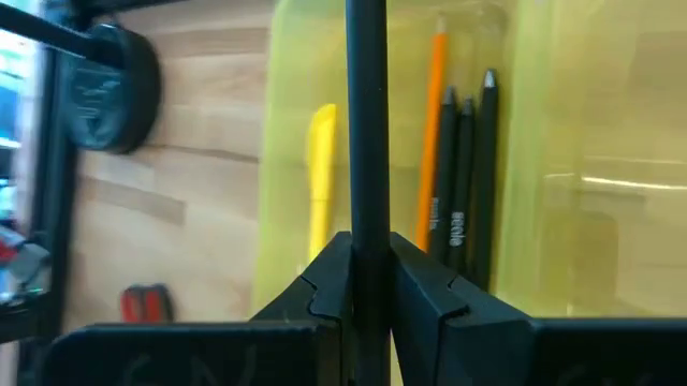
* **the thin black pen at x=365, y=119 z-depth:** 9 centimeters
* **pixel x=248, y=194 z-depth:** 28 centimeters
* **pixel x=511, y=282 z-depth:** 17 centimeters
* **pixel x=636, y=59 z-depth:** 16 centimeters
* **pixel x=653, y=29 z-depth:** 15 centimeters
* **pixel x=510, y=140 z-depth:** 18 centimeters
